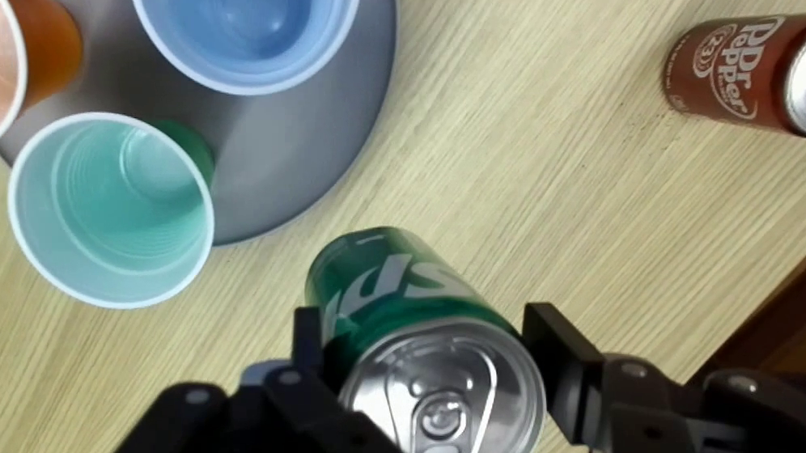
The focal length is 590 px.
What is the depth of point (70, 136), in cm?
26.8
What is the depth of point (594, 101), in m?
0.372
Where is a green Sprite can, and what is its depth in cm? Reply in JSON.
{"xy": [396, 293], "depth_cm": 16.4}
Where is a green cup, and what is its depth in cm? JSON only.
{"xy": [112, 208], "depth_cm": 33.0}
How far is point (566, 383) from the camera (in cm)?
13.8
